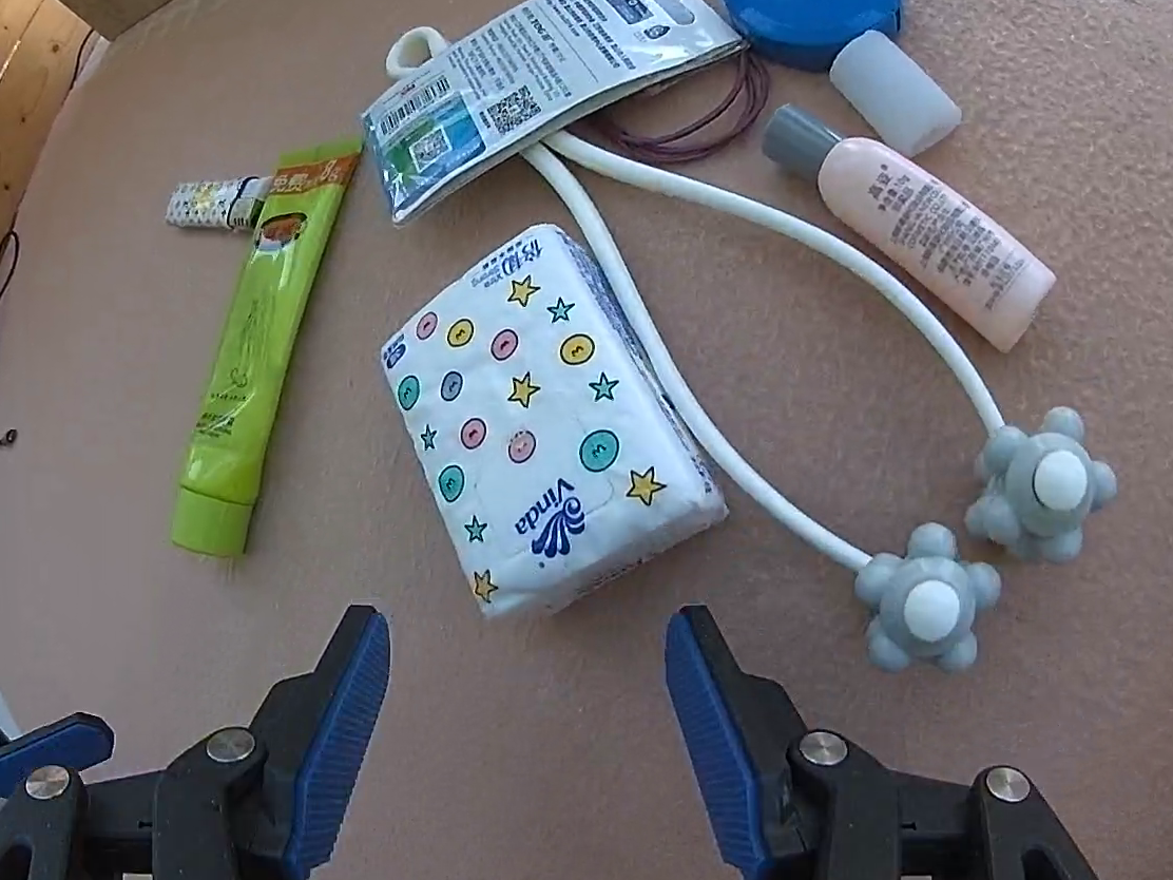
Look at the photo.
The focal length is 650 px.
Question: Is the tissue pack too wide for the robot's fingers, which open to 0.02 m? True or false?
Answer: True

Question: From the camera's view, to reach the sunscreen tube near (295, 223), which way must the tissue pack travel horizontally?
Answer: Left

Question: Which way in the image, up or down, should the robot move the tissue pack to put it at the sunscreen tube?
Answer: Up

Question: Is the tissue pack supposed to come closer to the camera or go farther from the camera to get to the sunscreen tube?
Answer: Farther

